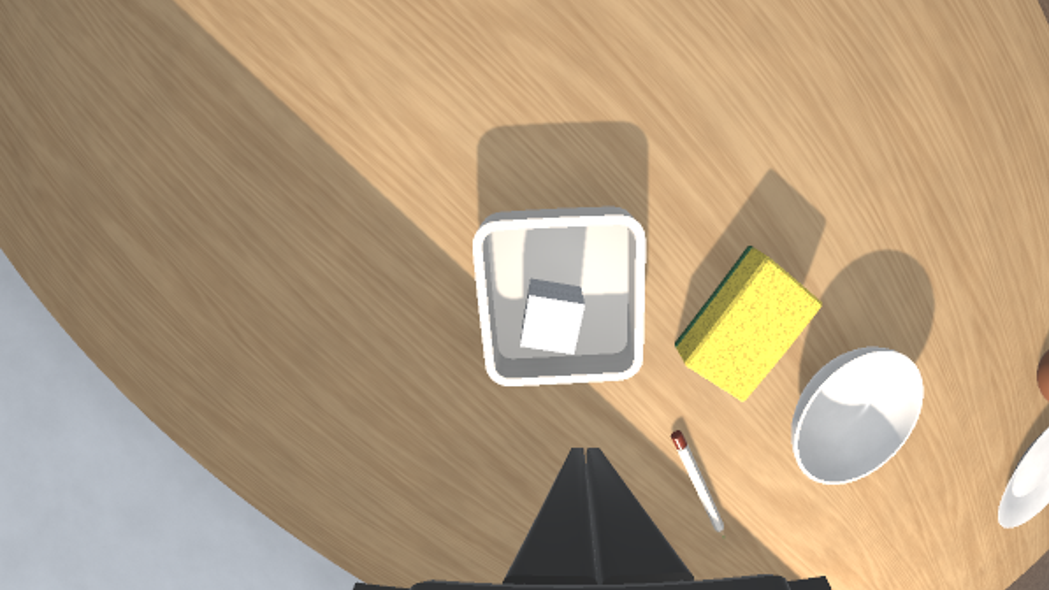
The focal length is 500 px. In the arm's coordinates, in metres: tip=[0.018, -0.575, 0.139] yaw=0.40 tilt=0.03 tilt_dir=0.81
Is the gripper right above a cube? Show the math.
Cube: pixel (552, 316)
Going straight down, the gripper lands at: (566, 308)
Error right in the image ≈ -0.008 m
Error up in the image ≈ -0.005 m
Image right, in the arm's axes = (cos(yaw), sin(yaw)) = (cos(0.40), sin(0.40)) = (0.921, 0.389)
Image up, in the arm's axes = (-sin(yaw), cos(yaw)) = (-0.389, 0.921)
Move = error right × image right + error up × image up = -0.008 × (0.921, 0.389) + (-0.005) × (-0.389, 0.921) = (-0.005, -0.008) m
Goal = tip + move = (0.018, -0.575) + (-0.005, -0.008) = (0.013, -0.583) m
Distance to move = √((-0.005)² + (-0.008)²) = 0.009 m
Lined up (within 0.02 m)? 0.009 < 0.02, so yes
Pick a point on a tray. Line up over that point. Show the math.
Tray: pixel (564, 262)
Going straight down, the gripper lands at: (566, 308)
Error right in the image ≈ 0.001 m
Error up in the image ≈ 0.019 m
Image right, in the arm's axes = (cos(yaw), sin(yaw)) = (cos(0.40), sin(0.40)) = (0.921, 0.389)
Image up, in the arm's axes = (-sin(yaw), cos(yaw)) = (-0.389, 0.921)
Move = error right × image right + error up × image up = 0.001 × (0.921, 0.389) + 0.019 × (-0.389, 0.921) = (-0.006, 0.018) m
Goal = tip + move = (0.018, -0.575) + (-0.006, 0.018) = (0.012, -0.557) m
Distance to move = √((-0.006)² + 0.018²) = 0.019 m
Lined up before the move (within 0.02 m)? 0.019 < 0.02, so yes
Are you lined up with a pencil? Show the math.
Pencil: pixel (698, 480)
Going straight down, the gripper lands at: (566, 308)
Error right in the image ≈ 0.116 m
Error up in the image ≈ -0.161 m
Image right, in the arm's axes = (cos(yaw), sin(yaw)) = (cos(0.40), sin(0.40)) = (0.921, 0.389)
Image up, in the arm's axes = (-sin(yaw), cos(yaw)) = (-0.389, 0.921)
Move = error right × image right + error up × image up = 0.116 × (0.921, 0.389) + (-0.161) × (-0.389, 0.921) = (0.169, -0.103) m
Goal = tip + move = (0.018, -0.575) + (0.169, -0.103) = (0.187, -0.678) m
Distance to move = √(0.169² + (-0.103)²) = 0.198 m
Lined up (within 0.02 m)? 0.198 ≥ 0.02, so no
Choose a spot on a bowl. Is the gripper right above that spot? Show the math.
Bowl: pixel (856, 415)
Going straight down, the gripper lands at: (566, 308)
Error right in the image ≈ 0.259 m
Error up in the image ≈ -0.105 m
Image right, in the arm's axes = (cos(yaw), sin(yaw)) = (cos(0.40), sin(0.40)) = (0.921, 0.389)
Image up, in the arm's axes = (-sin(yaw), cos(yaw)) = (-0.389, 0.921)
Move = error right × image right + error up × image up = 0.259 × (0.921, 0.389) + (-0.105) × (-0.389, 0.921) = (0.279, 0.004) m
Goal = tip + move = (0.018, -0.575) + (0.279, 0.004) = (0.297, -0.571) m
Distance to move = √(0.279² + 0.004²) = 0.279 m
Lined up (within 0.02 m)? 0.279 ≥ 0.02, so no
